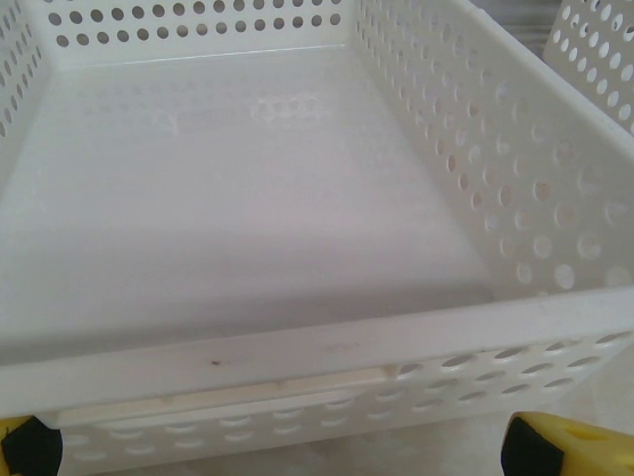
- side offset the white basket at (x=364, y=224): 42 millimeters to the right
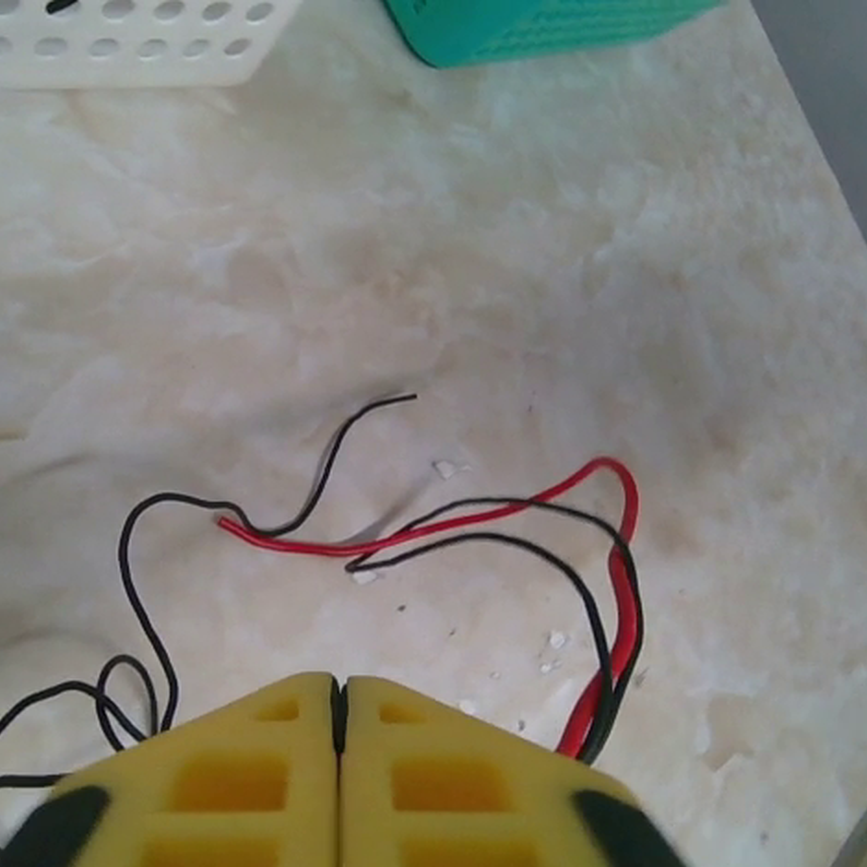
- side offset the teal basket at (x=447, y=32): 41 millimeters to the right
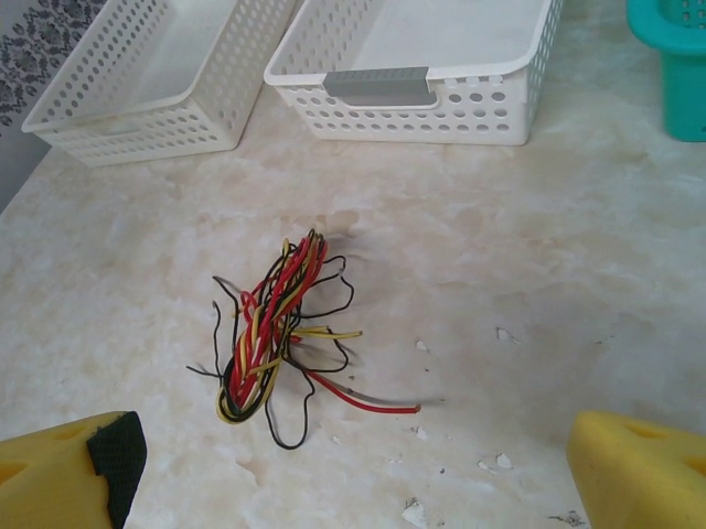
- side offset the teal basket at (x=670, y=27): 148 millimeters to the right
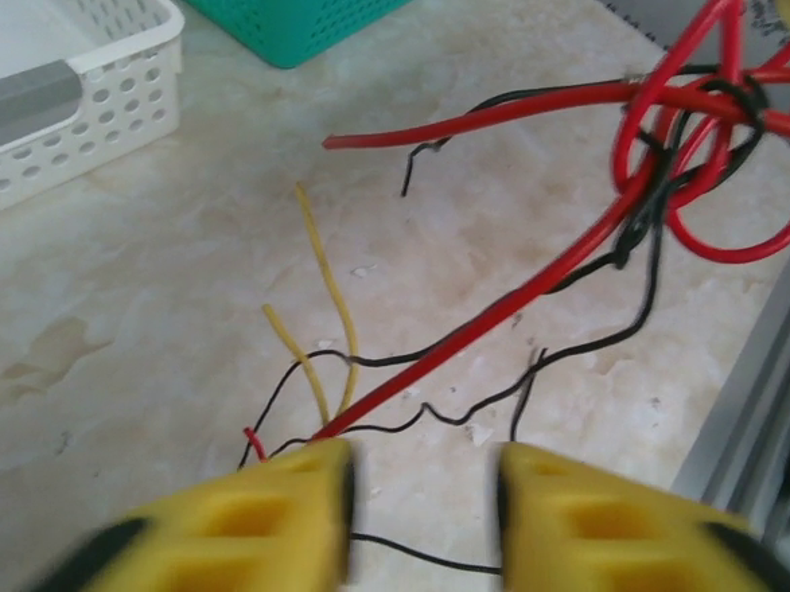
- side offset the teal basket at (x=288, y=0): 83 millimeters to the left
